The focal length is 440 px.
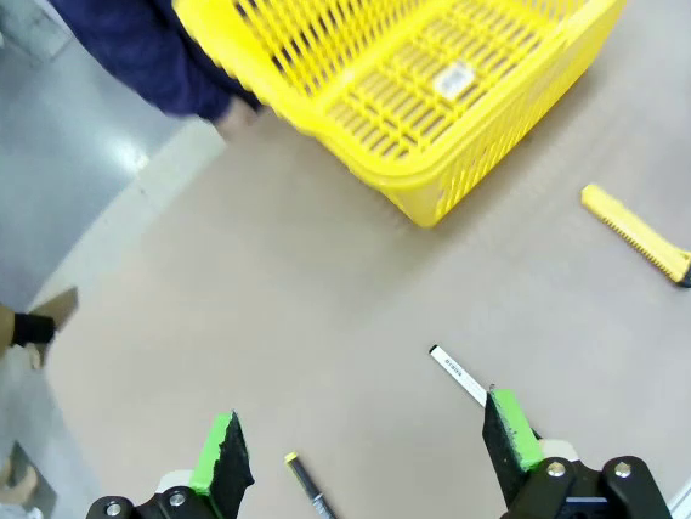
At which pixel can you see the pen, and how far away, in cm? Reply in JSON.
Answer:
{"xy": [317, 502], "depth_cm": 35.6}

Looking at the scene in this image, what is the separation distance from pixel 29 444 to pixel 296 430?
1.887 m

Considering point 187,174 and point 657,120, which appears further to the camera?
point 187,174

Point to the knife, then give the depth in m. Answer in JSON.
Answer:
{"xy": [640, 232], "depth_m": 0.347}

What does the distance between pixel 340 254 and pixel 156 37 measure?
439 mm

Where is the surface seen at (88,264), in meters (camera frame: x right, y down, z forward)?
(-1.105, 0.004, 1.666)

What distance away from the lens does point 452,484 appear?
341mm

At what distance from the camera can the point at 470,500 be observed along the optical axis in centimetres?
33.4

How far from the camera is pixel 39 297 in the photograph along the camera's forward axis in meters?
1.713

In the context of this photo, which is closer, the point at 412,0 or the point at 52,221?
the point at 412,0

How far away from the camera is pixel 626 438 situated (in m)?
0.313

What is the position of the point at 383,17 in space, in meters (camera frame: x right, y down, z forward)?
(0.041, -0.266, 0.432)

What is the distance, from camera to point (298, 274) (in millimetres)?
426

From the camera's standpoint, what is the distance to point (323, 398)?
39.0cm

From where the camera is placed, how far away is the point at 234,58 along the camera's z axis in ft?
0.871

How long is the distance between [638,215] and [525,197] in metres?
0.118

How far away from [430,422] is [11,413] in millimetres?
2139

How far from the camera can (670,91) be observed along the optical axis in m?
0.381

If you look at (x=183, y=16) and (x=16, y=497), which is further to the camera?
(x=16, y=497)
